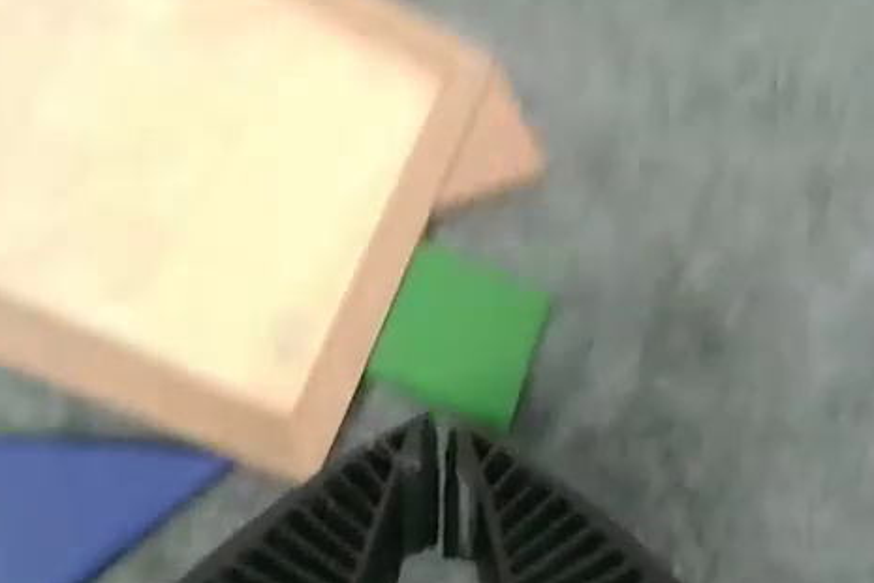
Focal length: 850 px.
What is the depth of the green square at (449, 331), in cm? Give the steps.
Physical span ≈ 3.5 cm
Endpoints: (391, 308), (531, 364)
Apparent span = √((531 - 391)² + (364 - 308)²) = 151 px
Distance = focal length · physical span / apparent span = 850 · 3.5 / 151 = 19.7 cm
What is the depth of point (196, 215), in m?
0.191
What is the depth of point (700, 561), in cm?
20.3
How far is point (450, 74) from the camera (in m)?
0.227
